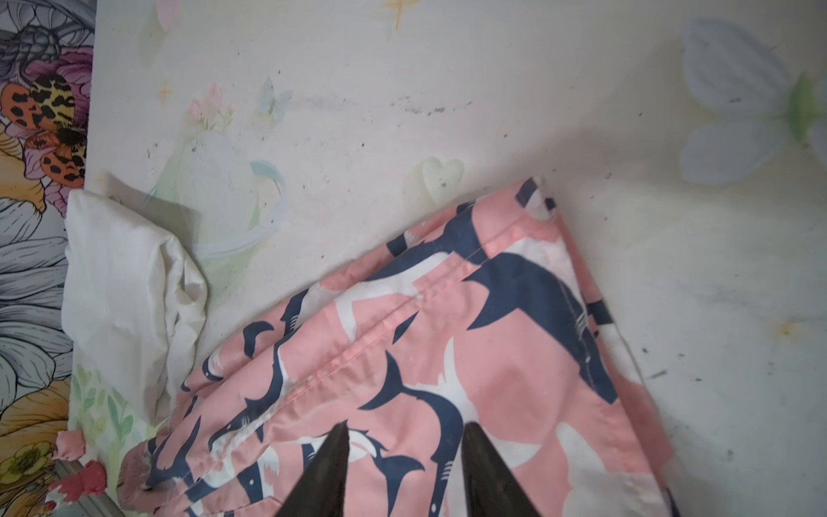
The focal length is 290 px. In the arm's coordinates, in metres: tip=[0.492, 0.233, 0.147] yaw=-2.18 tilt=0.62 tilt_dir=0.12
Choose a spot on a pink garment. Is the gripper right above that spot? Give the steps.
Pink garment: pixel (463, 327)
Where the gripper would land: (472, 351)
Gap right in the image ~ -0.006 m
Gap up in the image ~ 0.013 m
Image right, in the arm's axes = (cos(yaw), sin(yaw)) = (cos(-2.18), sin(-2.18)) = (-0.572, -0.820)
Image up, in the arm's axes = (-sin(yaw), cos(yaw)) = (0.820, -0.572)
Move = gap right * image right + gap up * image up = -0.006 * (-0.572, -0.820) + 0.013 * (0.820, -0.572) = (0.014, -0.003) m
Goal = tip + move = (0.492, 0.233) + (0.014, -0.003) = (0.506, 0.230) m
Distance to move = sqrt(0.014**2 + (-0.003)**2) = 0.014 m
Lined up (within 0.02 m)? 0.014 < 0.02, so yes
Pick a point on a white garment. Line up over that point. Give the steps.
White garment: pixel (136, 286)
Where the gripper would land: (472, 351)
Gap right in the image ~ -0.414 m
Gap up in the image ~ 0.031 m
Image right, in the arm's axes = (cos(yaw), sin(yaw)) = (cos(-2.18), sin(-2.18)) = (-0.572, -0.820)
Image up, in the arm's axes = (-sin(yaw), cos(yaw)) = (0.820, -0.572)
Move = gap right * image right + gap up * image up = -0.414 * (-0.572, -0.820) + 0.031 * (0.820, -0.572) = (0.262, 0.322) m
Goal = tip + move = (0.492, 0.233) + (0.262, 0.322) = (0.754, 0.555) m
Distance to move = sqrt(0.262**2 + 0.322**2) = 0.415 m
Lined up to begin with (within 0.02 m)? 0.415 >= 0.02, so no
